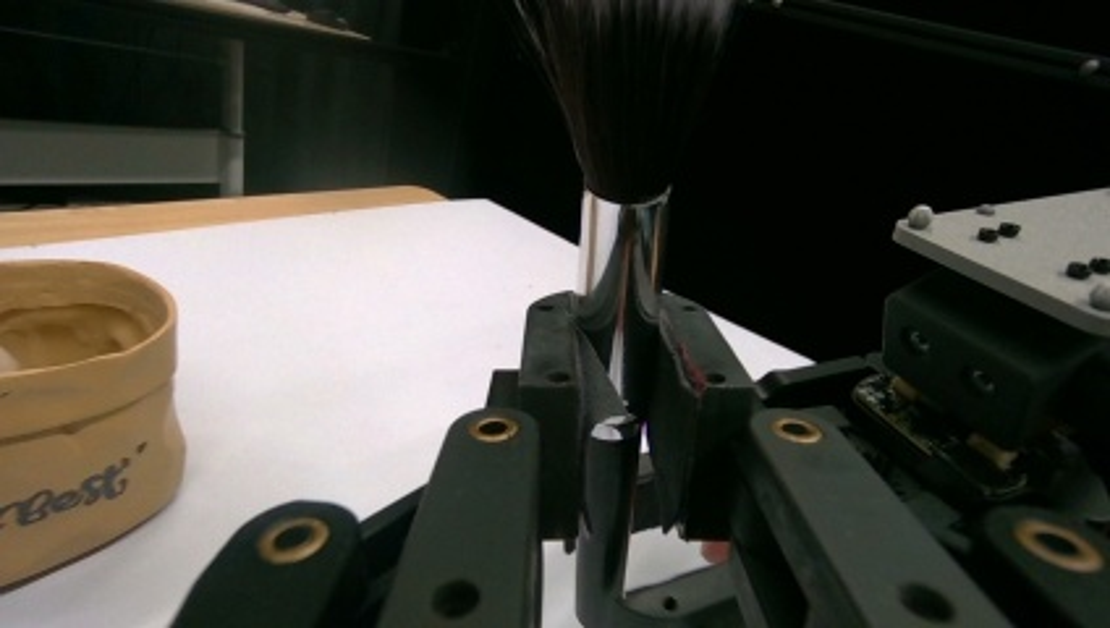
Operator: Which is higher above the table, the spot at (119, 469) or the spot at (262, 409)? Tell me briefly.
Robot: Of the spot at (119, 469) and the spot at (262, 409), the spot at (119, 469) is higher.
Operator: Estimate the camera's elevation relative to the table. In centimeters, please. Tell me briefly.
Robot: The camera is 19.4 centimeters above the table.
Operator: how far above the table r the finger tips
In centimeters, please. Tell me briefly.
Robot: The fingertips are 14.0 centimeters off the table.
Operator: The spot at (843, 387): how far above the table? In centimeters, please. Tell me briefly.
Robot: Measured up from the table, the spot at (843, 387) is at 11.8 centimeters.
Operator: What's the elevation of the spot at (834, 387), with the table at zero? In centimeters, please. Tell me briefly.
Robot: The spot at (834, 387) is 11.8 centimeters above the table.
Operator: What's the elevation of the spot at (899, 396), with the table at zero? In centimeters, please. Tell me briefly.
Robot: The spot at (899, 396) is 12.7 centimeters above the table.
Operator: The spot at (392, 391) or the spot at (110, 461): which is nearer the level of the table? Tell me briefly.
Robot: Of the spot at (392, 391) and the spot at (110, 461), the spot at (392, 391) is lower.
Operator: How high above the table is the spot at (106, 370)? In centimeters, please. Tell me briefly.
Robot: The spot at (106, 370) is 7.3 centimeters above the table.
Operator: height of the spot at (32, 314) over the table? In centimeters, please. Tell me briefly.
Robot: Measured up from the table, the spot at (32, 314) is at 5.9 centimeters.
